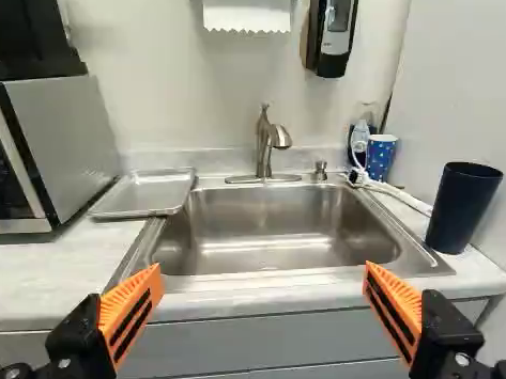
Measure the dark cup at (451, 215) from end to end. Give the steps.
Real size ≈ 18.2 cm
Endpoints: (435, 249), (477, 164)
Size in pixels = sqrt((477 - 435)^2 + (249 - 164)^2) = 95 px
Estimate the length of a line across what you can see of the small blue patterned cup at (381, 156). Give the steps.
Real size ≈ 8.0 cm
Endpoints: (367, 153), (393, 159)
Size in pixels = sqrt((393 - 367)^2 + (159 - 153)^2) = 27 px
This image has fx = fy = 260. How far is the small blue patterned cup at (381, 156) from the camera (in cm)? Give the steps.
Distance = focal length * real size / size in pixels = 260 * 8.0 / 27 = 77.0 cm
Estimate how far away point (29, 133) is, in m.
0.478
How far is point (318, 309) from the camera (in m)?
0.438
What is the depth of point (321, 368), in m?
0.523
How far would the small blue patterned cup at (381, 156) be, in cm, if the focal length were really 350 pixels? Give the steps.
Distance = focal length * real size / size in pixels = 350 * 8.0 / 27 = 103.7 cm
